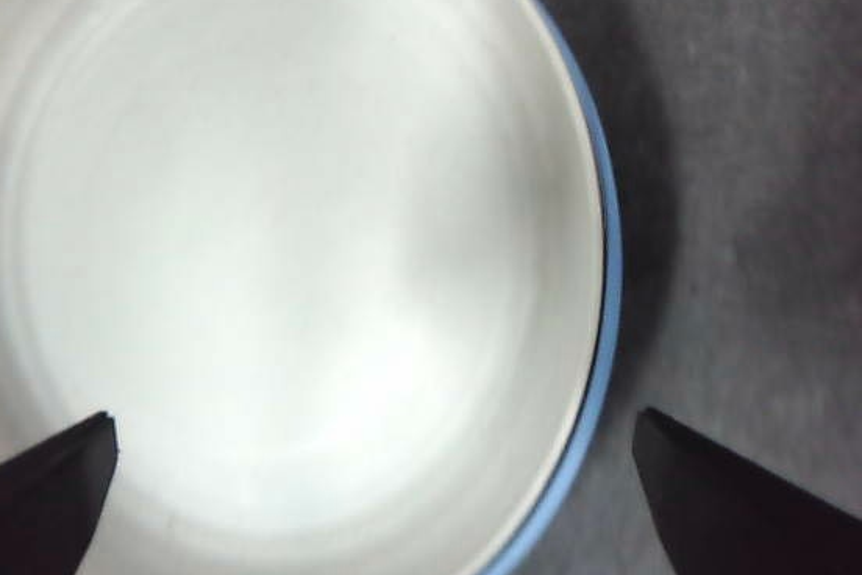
How much more must the gripper move forward for its fingers to be level with the white plate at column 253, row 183 (centimetres)?

10.0 cm

Say whether the arm needs to shift left or right to align with the white plate.

left

